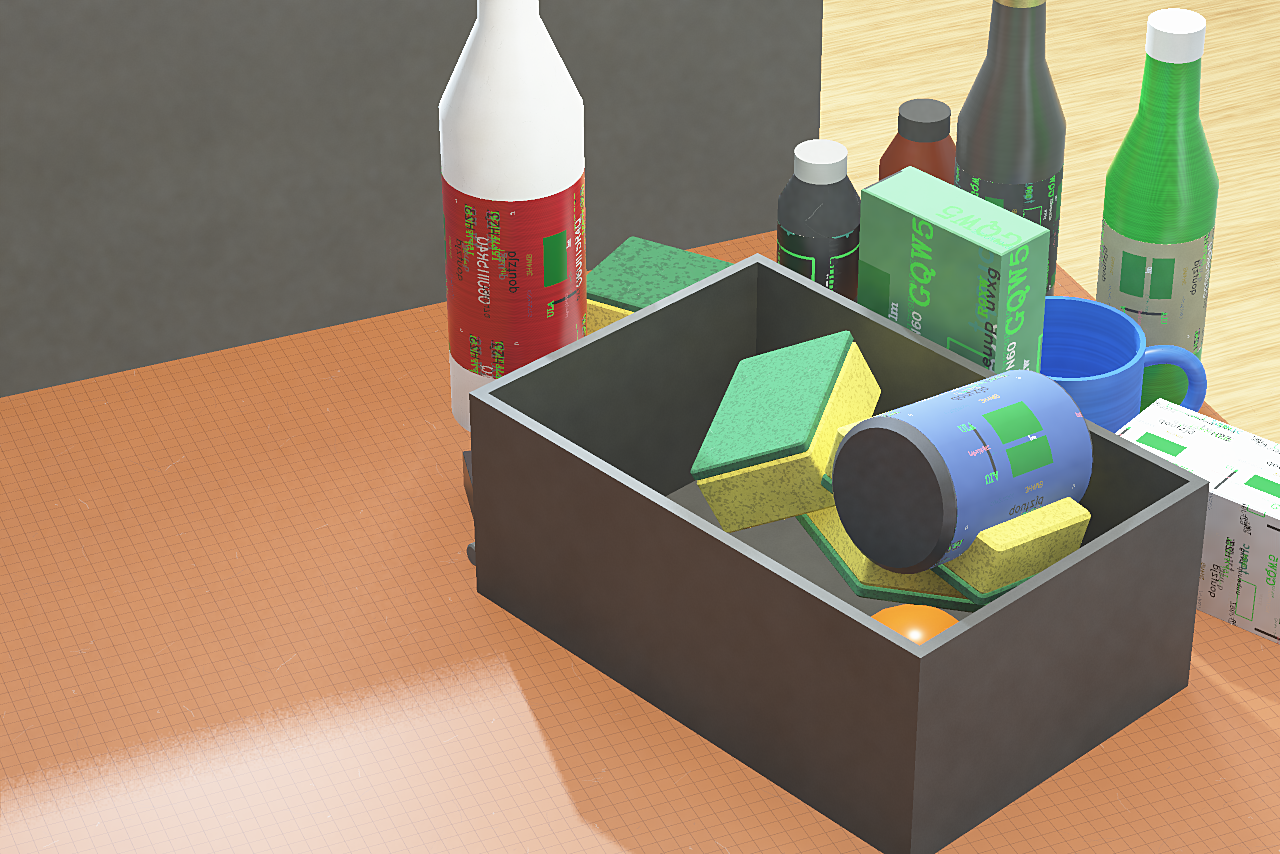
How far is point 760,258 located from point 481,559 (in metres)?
0.220

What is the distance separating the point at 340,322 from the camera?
2.185 metres

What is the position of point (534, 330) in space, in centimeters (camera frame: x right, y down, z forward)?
(-5.6, -5.2, 174.8)

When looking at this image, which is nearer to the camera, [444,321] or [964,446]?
[964,446]

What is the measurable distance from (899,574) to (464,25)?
705 mm

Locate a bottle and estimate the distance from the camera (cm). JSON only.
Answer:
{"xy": [821, 218], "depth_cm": 184.2}

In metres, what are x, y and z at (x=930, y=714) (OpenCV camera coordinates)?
(0.128, 0.127, 1.442)

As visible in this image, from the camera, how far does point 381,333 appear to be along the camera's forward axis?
1.883 m

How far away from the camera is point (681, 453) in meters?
1.729

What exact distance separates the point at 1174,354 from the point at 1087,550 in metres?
0.272

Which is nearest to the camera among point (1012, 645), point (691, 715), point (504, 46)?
point (1012, 645)

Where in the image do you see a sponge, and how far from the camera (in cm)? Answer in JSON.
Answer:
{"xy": [782, 431], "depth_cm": 156.6}

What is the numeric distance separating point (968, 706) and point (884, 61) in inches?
87.90

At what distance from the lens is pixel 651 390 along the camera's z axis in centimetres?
169.1

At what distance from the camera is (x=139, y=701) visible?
1592mm

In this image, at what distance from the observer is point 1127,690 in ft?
5.109

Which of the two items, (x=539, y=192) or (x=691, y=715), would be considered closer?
(x=691, y=715)

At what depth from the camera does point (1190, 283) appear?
5.744 feet

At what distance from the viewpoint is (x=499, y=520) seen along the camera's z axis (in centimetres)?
162.6
